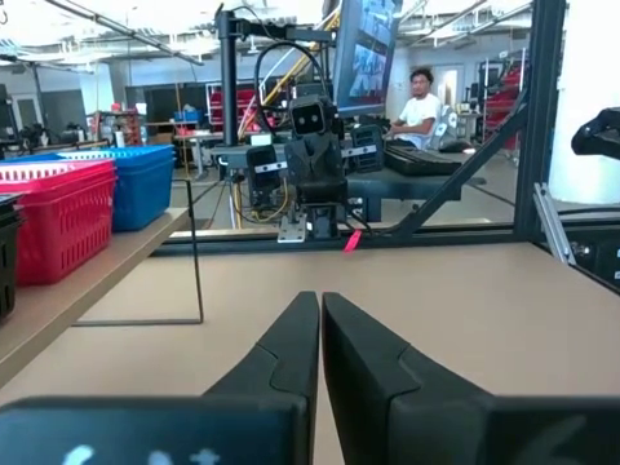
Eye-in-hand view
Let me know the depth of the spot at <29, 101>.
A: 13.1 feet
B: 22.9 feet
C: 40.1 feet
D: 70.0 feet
A: 13.1 feet
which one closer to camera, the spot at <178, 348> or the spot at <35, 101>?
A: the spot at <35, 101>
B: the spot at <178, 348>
B: the spot at <178, 348>
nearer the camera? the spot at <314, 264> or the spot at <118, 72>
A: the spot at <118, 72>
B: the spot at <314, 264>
B: the spot at <314, 264>
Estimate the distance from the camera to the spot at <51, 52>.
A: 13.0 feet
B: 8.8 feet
A: 13.0 feet
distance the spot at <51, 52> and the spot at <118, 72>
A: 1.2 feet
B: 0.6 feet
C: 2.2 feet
C: 2.2 feet
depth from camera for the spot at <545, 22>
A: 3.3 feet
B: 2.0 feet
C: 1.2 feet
B: 2.0 feet
